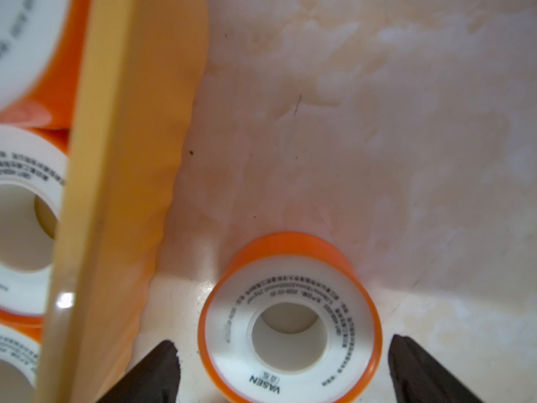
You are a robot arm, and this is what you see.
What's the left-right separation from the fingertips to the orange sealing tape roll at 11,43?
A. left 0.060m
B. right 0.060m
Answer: A
